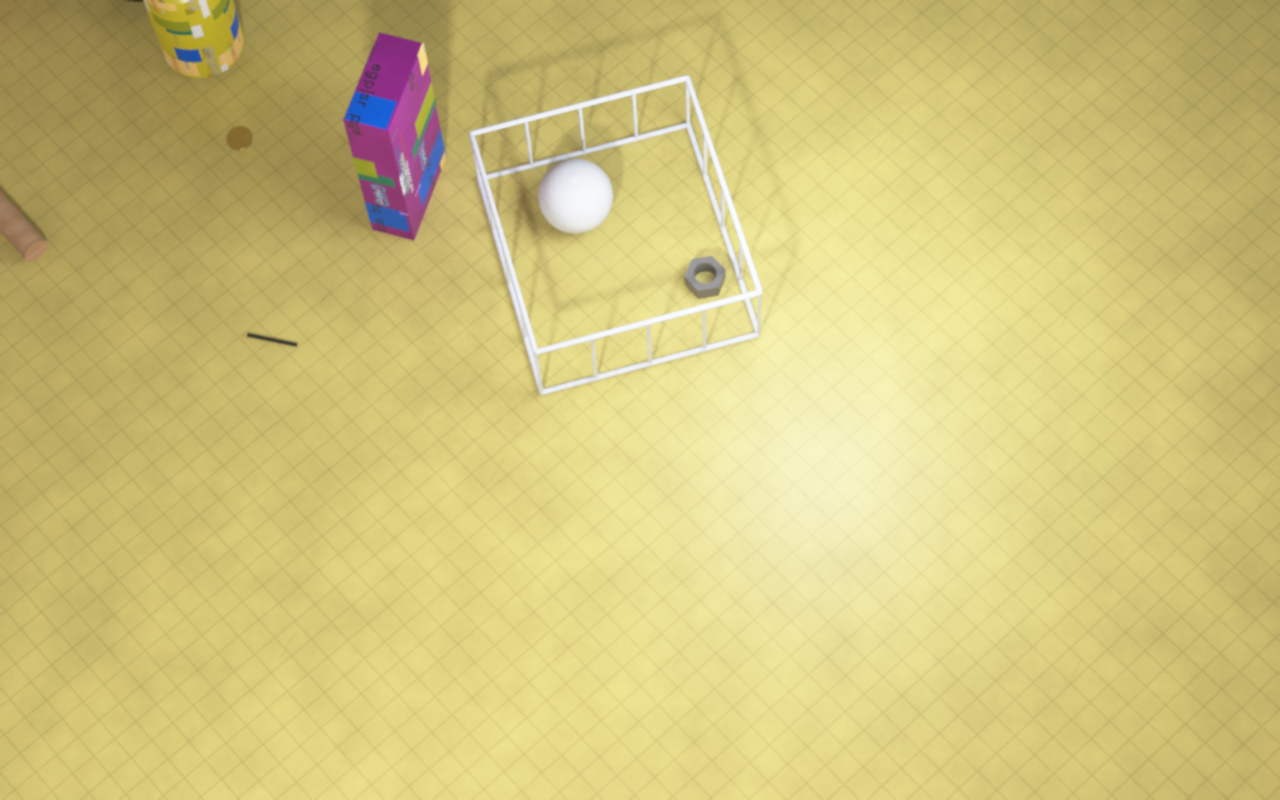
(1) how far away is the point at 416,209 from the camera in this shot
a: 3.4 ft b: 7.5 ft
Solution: b
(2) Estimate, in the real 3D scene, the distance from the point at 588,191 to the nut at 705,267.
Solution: 0.4 ft
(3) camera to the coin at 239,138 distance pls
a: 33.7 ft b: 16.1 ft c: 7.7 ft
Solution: c
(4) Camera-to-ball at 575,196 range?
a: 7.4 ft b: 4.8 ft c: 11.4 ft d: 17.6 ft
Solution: a
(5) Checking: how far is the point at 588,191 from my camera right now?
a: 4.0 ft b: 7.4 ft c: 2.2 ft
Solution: b
